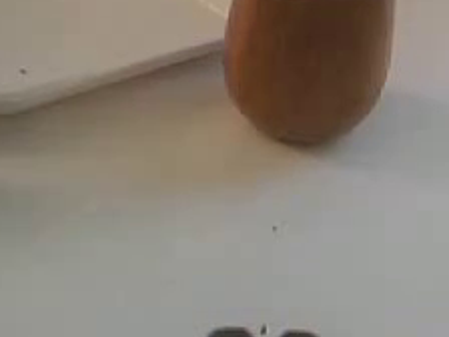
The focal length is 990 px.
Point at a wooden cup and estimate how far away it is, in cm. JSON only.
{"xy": [311, 15], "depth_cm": 39.6}
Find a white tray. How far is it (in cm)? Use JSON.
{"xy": [59, 1], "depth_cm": 53.4}
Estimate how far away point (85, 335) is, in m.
0.337
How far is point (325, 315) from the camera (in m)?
0.358
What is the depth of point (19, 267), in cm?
36.2
